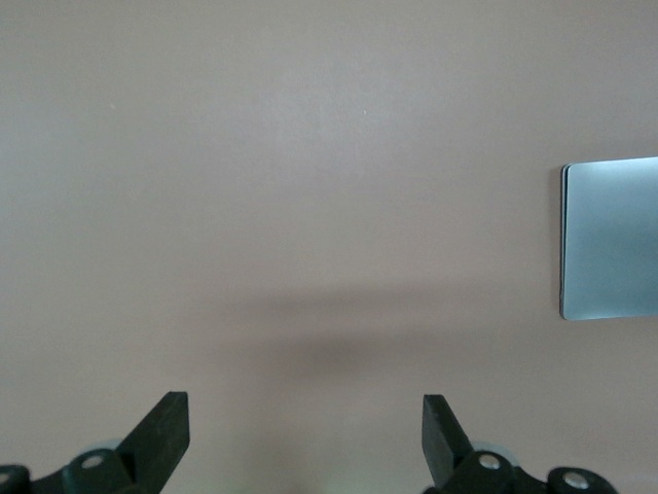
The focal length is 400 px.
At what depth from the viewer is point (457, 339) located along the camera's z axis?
0.552 meters

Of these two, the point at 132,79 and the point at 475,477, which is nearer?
the point at 475,477

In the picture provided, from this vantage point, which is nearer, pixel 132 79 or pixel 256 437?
pixel 132 79

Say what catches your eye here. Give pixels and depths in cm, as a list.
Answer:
- laptop lid (612,240): 52.0 cm

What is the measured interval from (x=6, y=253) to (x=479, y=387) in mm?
689

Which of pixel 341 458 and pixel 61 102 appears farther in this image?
pixel 341 458

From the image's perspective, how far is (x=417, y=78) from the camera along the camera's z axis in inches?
19.75

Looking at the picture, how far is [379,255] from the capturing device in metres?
0.537

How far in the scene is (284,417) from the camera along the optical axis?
57.7 cm

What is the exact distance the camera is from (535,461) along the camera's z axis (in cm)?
57.5

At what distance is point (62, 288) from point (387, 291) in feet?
1.495

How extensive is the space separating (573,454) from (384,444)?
27.4 centimetres

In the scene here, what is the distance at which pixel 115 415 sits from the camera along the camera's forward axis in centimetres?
58.4

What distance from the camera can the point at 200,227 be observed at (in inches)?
21.19

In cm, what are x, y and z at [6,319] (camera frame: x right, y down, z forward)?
(-46.6, 9.7, 56.6)

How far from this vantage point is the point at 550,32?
1.605 feet

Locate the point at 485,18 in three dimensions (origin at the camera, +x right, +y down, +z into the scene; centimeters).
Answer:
(19.0, -28.9, 48.9)

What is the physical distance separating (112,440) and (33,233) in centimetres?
32.0
